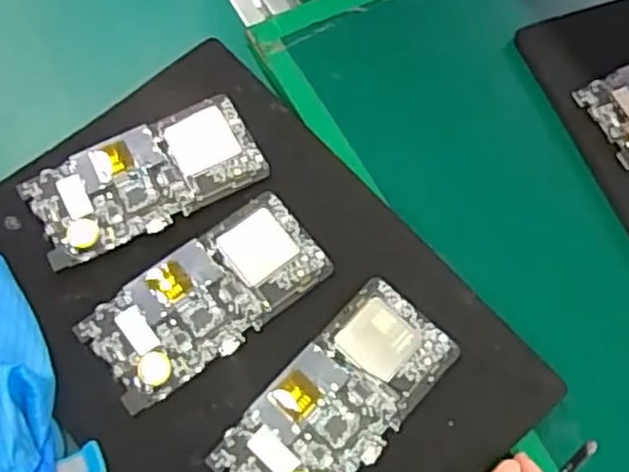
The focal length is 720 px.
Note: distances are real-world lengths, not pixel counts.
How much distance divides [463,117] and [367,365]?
0.20 m

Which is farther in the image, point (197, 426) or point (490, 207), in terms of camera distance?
point (490, 207)

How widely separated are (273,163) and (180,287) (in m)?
0.11

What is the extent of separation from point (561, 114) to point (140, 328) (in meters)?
0.33

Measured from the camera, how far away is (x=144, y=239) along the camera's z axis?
0.47m

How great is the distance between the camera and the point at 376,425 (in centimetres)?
43.5

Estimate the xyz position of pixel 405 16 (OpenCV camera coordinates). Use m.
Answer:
(0.070, -0.170, 0.559)

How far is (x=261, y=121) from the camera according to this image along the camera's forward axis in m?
0.51

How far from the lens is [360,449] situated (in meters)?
0.43

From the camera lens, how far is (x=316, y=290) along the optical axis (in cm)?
46.2

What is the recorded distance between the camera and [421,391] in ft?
1.45

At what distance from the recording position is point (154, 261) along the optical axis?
46.1 cm

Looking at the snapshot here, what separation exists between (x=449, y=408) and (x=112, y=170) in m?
0.27

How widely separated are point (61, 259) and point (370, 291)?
0.660 ft

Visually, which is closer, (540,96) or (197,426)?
(197,426)

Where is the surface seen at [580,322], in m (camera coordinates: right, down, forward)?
(0.171, 0.056, 0.471)

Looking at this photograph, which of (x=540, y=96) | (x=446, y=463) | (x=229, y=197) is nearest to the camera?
(x=446, y=463)

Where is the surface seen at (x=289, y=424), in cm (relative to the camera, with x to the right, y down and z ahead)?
(-1.5, 11.4, 43.2)

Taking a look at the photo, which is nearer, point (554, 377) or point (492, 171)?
point (554, 377)

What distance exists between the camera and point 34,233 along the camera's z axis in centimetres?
46.8

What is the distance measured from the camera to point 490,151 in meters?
0.52

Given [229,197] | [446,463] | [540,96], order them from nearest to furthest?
[446,463] → [229,197] → [540,96]

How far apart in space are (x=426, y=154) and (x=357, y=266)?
103 mm
